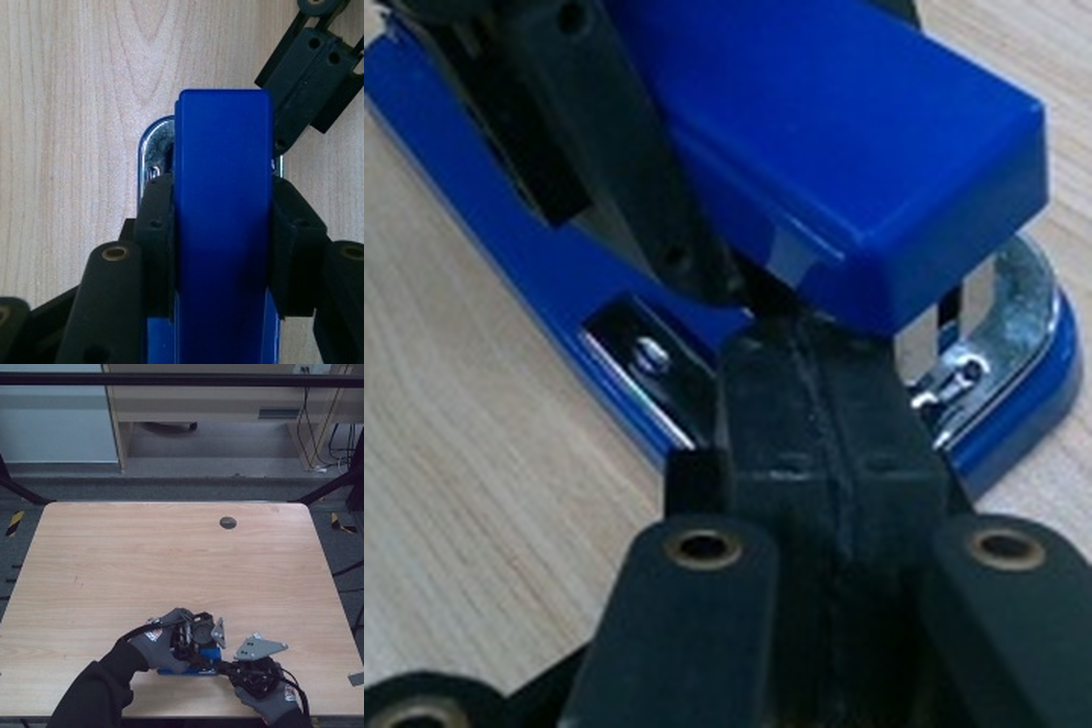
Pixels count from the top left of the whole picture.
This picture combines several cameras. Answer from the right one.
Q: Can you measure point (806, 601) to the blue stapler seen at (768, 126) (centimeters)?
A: 4.3 centimeters.
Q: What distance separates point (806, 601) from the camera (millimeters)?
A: 65 millimeters.
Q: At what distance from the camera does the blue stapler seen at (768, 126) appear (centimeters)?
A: 8.5 centimeters.
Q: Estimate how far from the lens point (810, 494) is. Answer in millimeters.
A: 62 millimeters.
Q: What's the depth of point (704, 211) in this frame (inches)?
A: 3.8 inches.
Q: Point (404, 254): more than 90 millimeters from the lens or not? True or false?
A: True.
